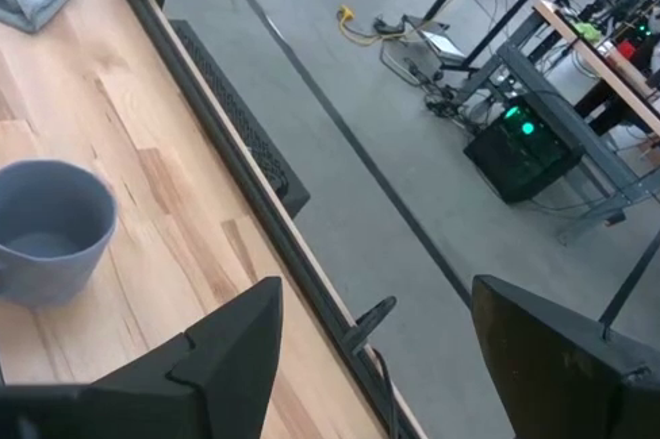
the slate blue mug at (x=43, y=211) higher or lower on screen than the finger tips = higher
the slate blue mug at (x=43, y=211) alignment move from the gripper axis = left 25 centimeters, down 7 centimeters
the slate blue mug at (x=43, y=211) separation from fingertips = 35 centimeters
